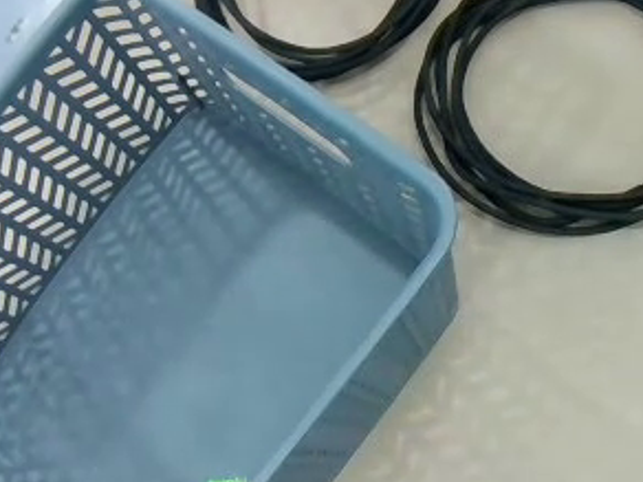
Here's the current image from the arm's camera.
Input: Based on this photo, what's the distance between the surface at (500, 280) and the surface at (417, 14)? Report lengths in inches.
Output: 6.4
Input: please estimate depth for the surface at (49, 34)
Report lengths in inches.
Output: 14.2
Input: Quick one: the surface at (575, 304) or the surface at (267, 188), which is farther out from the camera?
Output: surface at (267, 188)
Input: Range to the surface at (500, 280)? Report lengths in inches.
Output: 15.7
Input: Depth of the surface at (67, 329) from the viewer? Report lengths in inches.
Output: 17.9
